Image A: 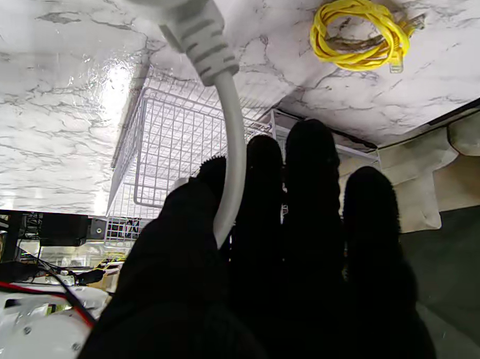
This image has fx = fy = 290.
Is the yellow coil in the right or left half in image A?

right

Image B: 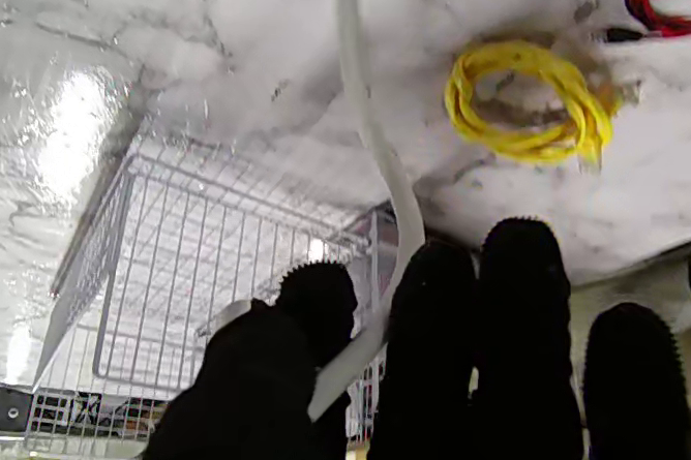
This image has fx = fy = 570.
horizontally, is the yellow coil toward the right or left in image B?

right

